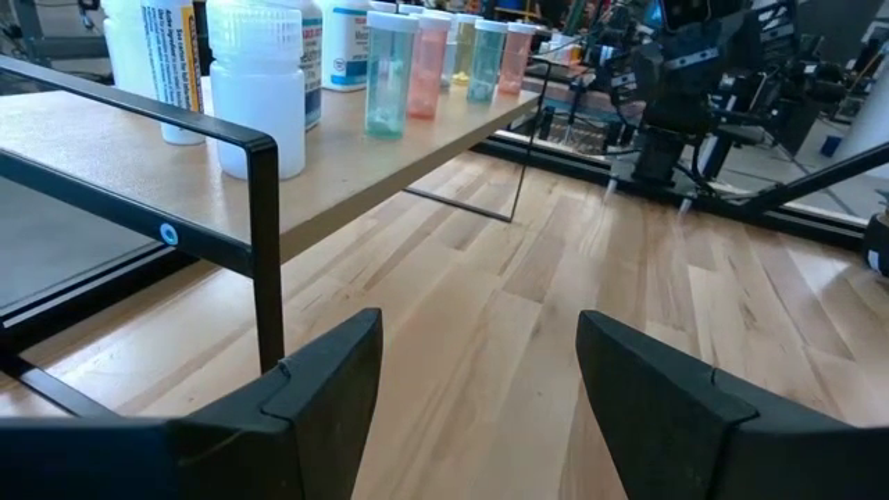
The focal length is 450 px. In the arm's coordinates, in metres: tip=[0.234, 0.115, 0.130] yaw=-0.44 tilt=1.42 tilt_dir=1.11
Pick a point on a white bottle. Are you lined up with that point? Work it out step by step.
White bottle: at (254, 28)
Going straight down, the gripper lands: below the image
Error right in the image ≈ -0.084 m
Error up in the image ≈ 0.081 m
Image right, in the arm's axes = (cos(yaw), sin(yaw)) = (cos(-0.44), sin(-0.44)) = (0.905, -0.426)
Image up, in the arm's axes = (-sin(yaw), cos(yaw)) = (0.426, 0.905)
Move = error right × image right + error up × image up = -0.084 × (0.905, -0.426) + 0.081 × (0.426, 0.905) = (-0.042, 0.109) m
Goal = tip + move = (0.234, 0.115) + (-0.042, 0.109) = (0.192, 0.224) m
Length of the move = √((-0.042)² + 0.109²) = 0.117 m
Lined up (within 0.02 m)? 0.117 ≥ 0.02, so no
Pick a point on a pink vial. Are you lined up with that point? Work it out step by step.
Pink vial: at (431, 40)
Going straight down, the gripper lands: below the image
Error right in the image ≈ -0.027 m
Error up in the image ≈ 0.217 m
Image right, in the arm's axes = (cos(yaw), sin(yaw)) = (cos(-0.44), sin(-0.44)) = (0.905, -0.426)
Image up, in the arm's axes = (-sin(yaw), cos(yaw)) = (0.426, 0.905)
Move = error right × image right + error up × image up = -0.027 × (0.905, -0.426) + 0.217 × (0.426, 0.905) = (0.068, 0.208) m
Goal = tip + move = (0.234, 0.115) + (0.068, 0.208) = (0.302, 0.323) m
Length of the move = √(0.068² + 0.208²) = 0.219 m
Lined up (within 0.02 m)? 0.219 ≥ 0.02, so no
